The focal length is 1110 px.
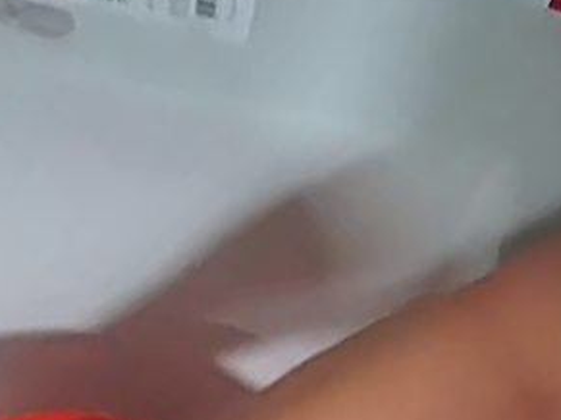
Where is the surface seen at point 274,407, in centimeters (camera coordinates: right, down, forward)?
(-0.2, 7.3, 41.0)

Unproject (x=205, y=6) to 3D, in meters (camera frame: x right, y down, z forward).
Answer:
(-0.031, -0.085, 0.463)

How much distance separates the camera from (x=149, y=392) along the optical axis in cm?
64.0

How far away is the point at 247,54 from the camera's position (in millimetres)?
473

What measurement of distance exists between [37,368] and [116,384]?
45mm

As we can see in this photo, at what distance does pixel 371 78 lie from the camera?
472 mm

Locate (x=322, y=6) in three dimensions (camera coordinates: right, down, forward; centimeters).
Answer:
(1.8, -8.6, 47.1)

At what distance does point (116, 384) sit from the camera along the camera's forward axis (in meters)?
0.641

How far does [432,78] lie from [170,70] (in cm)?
11.4

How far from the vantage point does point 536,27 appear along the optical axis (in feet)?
1.505

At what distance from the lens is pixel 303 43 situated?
47.3 centimetres

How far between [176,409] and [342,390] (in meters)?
0.262

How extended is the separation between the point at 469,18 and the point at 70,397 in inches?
12.93

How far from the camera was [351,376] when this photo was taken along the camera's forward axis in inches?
15.37

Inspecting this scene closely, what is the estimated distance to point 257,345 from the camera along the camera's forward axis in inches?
22.53

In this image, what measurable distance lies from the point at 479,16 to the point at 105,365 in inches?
11.96

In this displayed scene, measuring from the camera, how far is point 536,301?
0.355 m
